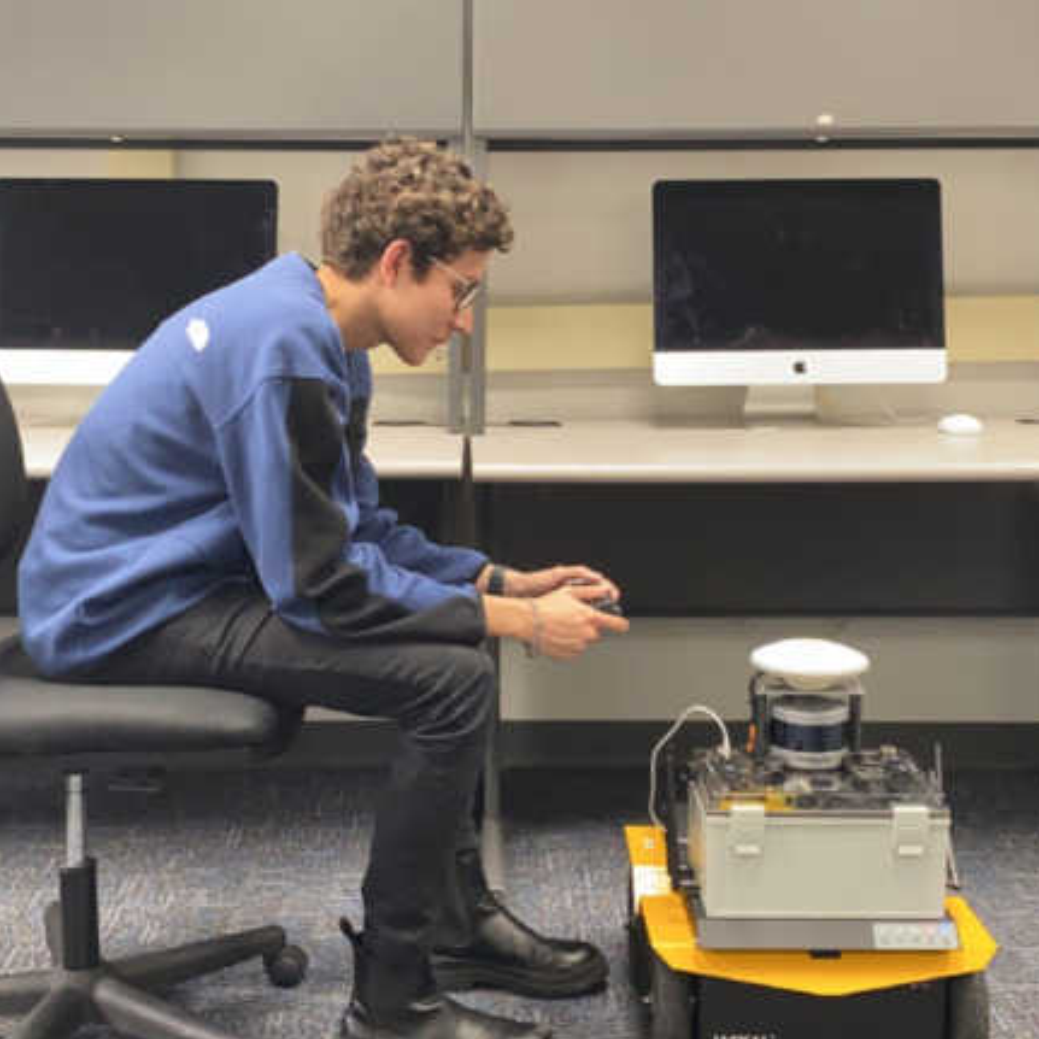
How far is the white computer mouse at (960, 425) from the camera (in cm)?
246.5
